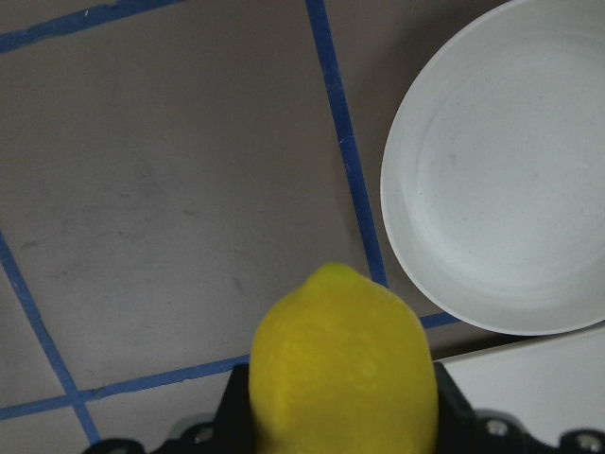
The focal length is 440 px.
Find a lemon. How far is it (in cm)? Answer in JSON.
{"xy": [341, 383], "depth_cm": 12.0}
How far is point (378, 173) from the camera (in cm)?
27.3
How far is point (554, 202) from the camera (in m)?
0.273
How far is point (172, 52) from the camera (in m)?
0.253
